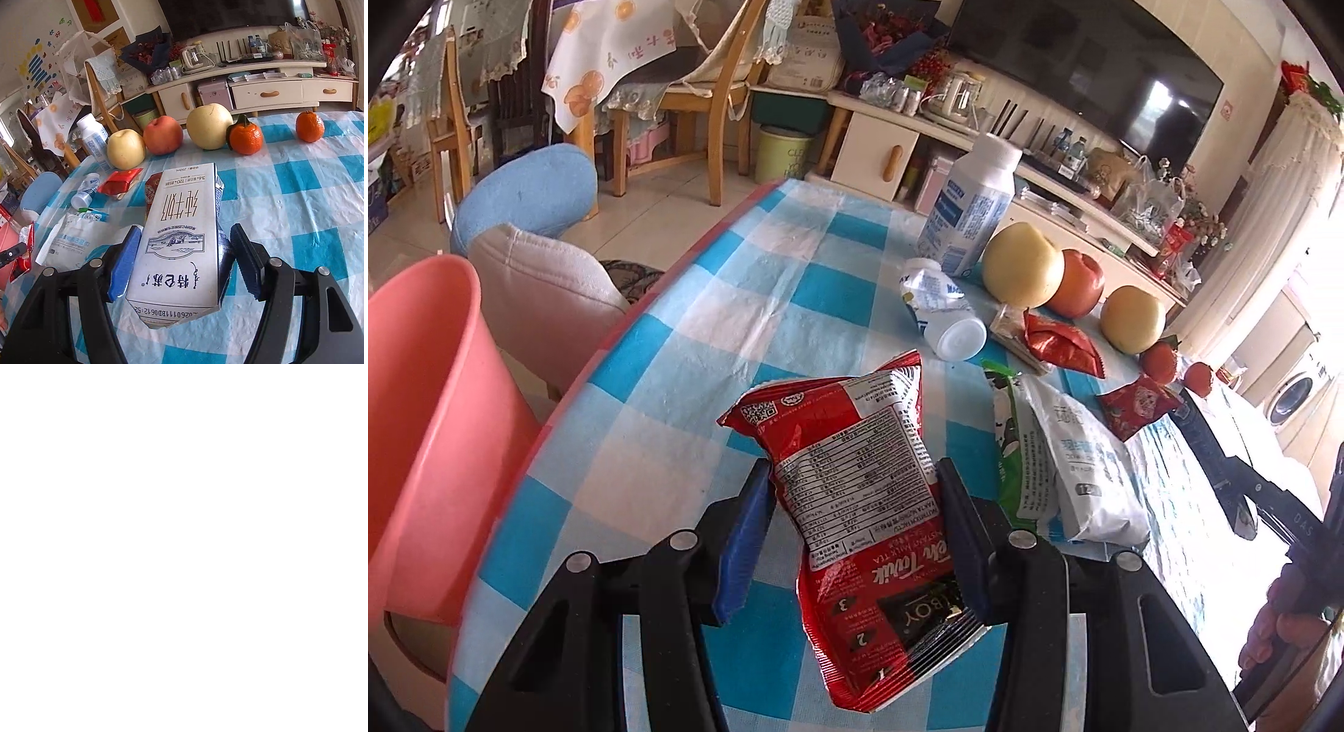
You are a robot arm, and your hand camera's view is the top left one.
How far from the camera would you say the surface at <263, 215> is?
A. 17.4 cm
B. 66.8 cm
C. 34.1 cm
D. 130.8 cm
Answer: A
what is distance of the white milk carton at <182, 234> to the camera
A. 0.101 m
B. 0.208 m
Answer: A
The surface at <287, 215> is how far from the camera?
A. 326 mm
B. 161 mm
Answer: B
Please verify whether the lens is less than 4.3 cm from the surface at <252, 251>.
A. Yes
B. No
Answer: B
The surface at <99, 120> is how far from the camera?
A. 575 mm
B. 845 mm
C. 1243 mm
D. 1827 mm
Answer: C
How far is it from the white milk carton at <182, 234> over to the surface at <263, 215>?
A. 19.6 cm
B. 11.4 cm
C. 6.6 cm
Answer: B
